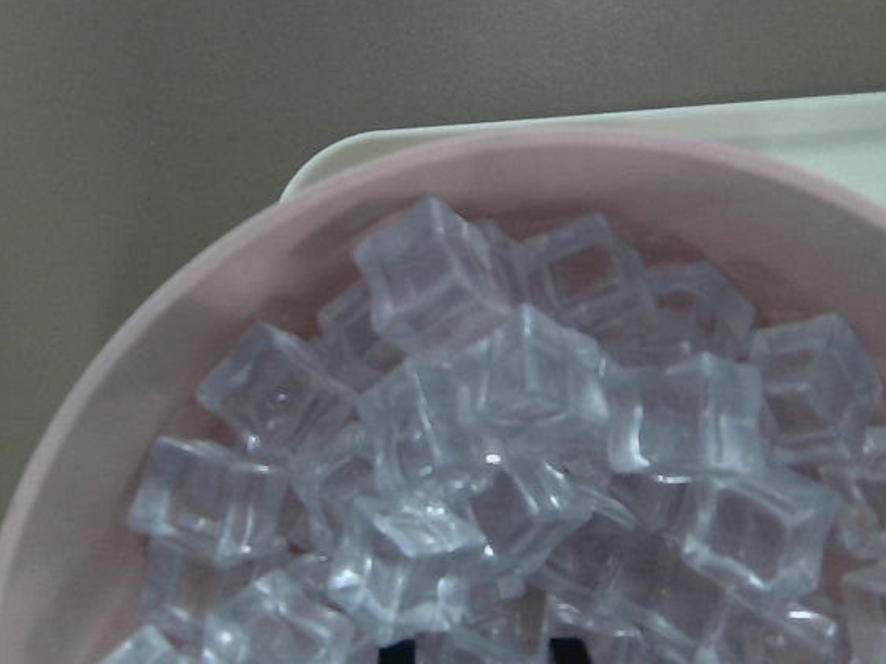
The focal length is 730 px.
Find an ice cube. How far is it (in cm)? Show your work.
Pixel: (820, 377)
Edge pixels: (806, 320), (834, 460)
Size in pixels = √((834 - 806)² + (460 - 320)²) = 143 px
Physical size ≈ 2.9 cm
Depth = focal length × physical size / size in pixels = 730 × 2.9 / 143 = 14.8 cm
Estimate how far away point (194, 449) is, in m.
0.152
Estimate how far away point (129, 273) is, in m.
0.232
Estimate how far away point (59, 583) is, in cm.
13.4
